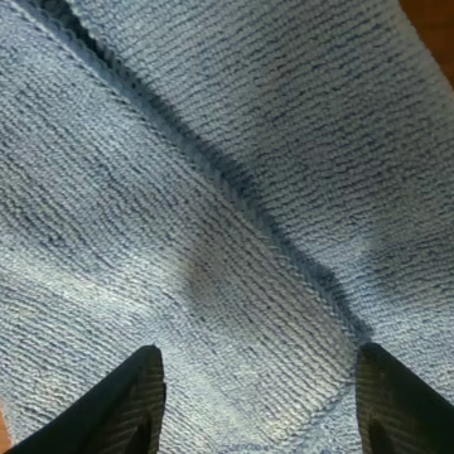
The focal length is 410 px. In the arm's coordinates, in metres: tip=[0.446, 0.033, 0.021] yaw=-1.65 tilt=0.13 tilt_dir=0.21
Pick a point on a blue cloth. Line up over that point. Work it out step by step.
Blue cloth: pixel (226, 194)
Going straight down, the gripper lands at: (257, 323)
Error right in the picture ≈ -0.009 m
Error up in the picture ≈ 0.037 m
Picture right, in the arm's axes = (cos(yaw), sin(yaw)) = (cos(-1.65), sin(-1.65)) = (-0.079, -0.997)
Picture up, in the arm's axes = (-sin(yaw), cos(yaw)) = (0.997, -0.079)
Move = error right · picture right + error up · picture up = -0.009 · (-0.079, -0.997) + 0.037 · (0.997, -0.079) = (0.038, 0.006) m
Goal = tip + move = (0.446, 0.033) + (0.038, 0.006) = (0.484, 0.039) m
Distance to move = √(0.038² + 0.006²) = 0.038 m
Lined up to begin with (within 0.02 m)? 0.038 ≥ 0.02, so no
